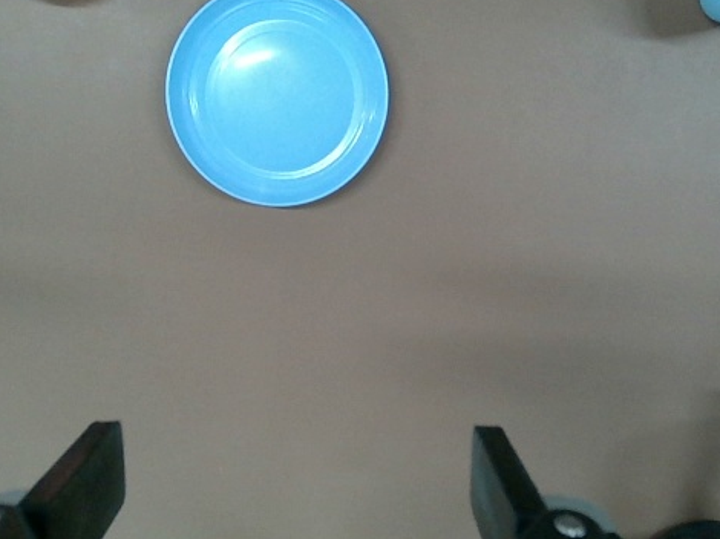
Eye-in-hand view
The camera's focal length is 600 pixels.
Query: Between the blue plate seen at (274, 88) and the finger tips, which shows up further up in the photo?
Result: The blue plate seen at (274, 88) is further up in the photo.
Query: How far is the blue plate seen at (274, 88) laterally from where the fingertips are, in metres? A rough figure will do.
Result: From here, 0.05 m left.
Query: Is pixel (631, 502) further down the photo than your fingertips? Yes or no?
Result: Yes.
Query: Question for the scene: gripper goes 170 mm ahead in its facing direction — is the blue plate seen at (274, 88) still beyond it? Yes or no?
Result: Yes.
